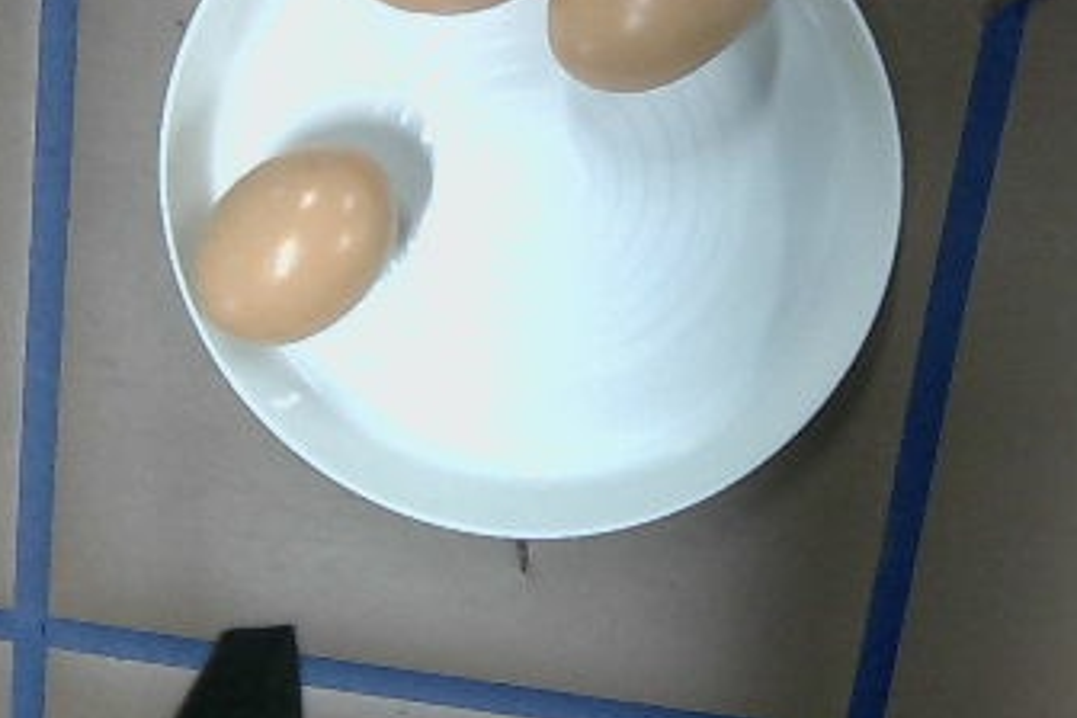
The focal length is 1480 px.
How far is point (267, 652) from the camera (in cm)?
13.5
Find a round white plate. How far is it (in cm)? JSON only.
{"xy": [633, 286], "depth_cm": 38.0}
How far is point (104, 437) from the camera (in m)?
0.405
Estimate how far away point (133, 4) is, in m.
0.376
